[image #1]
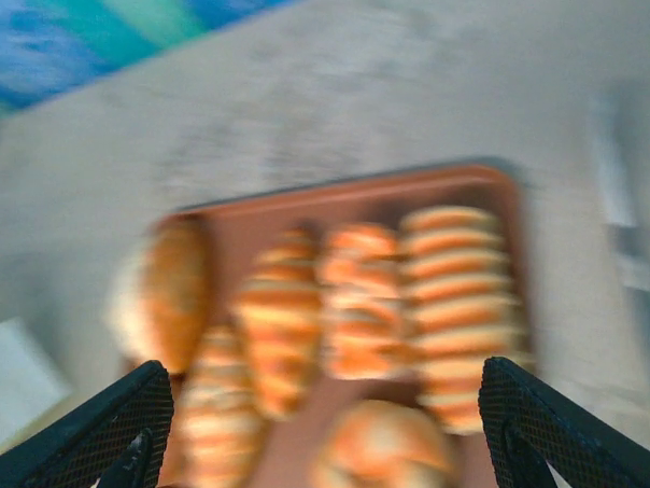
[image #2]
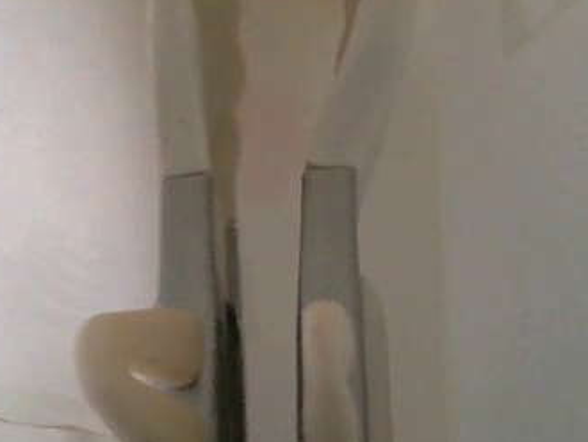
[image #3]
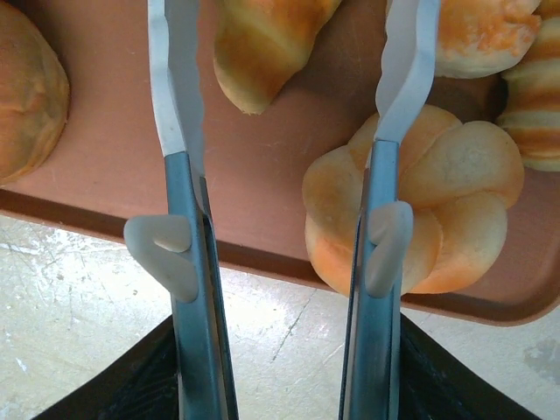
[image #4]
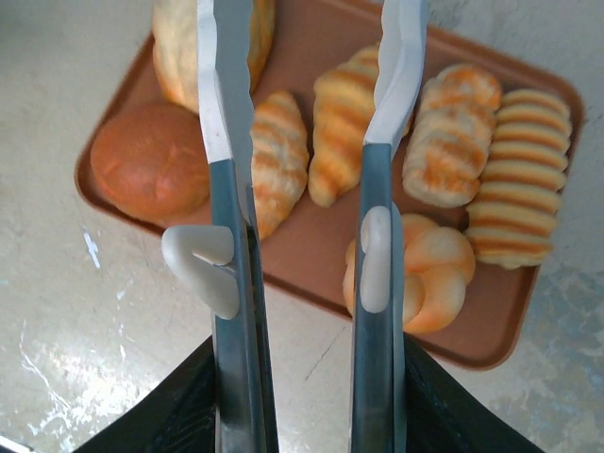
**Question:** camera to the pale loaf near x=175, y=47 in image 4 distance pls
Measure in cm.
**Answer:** 27.6 cm

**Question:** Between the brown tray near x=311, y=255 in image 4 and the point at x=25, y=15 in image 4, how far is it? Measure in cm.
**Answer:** 34.0 cm

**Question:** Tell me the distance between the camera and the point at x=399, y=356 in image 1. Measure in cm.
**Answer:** 27.8 cm

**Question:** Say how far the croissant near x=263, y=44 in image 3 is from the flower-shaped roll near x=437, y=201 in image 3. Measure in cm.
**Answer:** 9.7 cm

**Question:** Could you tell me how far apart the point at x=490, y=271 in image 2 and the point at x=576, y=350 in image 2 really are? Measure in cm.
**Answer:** 4.6 cm

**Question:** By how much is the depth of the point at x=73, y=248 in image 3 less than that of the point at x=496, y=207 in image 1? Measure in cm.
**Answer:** 12.4 cm

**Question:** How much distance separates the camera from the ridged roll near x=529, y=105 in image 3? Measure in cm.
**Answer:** 14.5 cm

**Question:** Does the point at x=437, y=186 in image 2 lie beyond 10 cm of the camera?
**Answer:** yes

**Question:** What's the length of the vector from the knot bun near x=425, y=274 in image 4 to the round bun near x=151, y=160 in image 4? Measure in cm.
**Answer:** 21.3 cm

